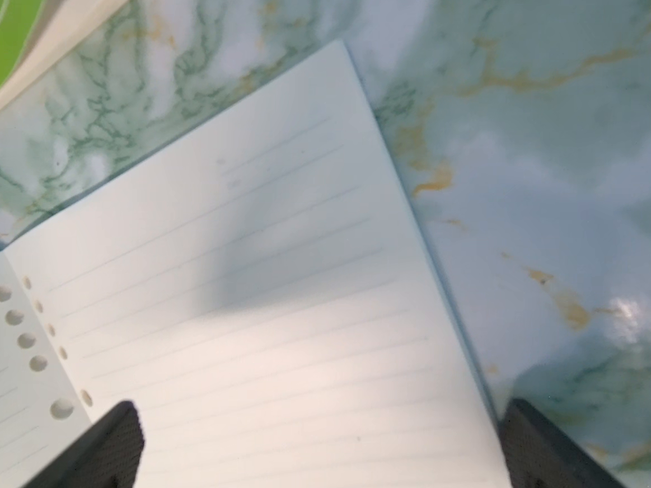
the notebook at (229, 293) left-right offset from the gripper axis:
left: 1 in
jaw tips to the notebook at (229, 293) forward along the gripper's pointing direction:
1 in
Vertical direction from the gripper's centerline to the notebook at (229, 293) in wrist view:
up
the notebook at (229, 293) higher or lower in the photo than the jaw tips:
higher
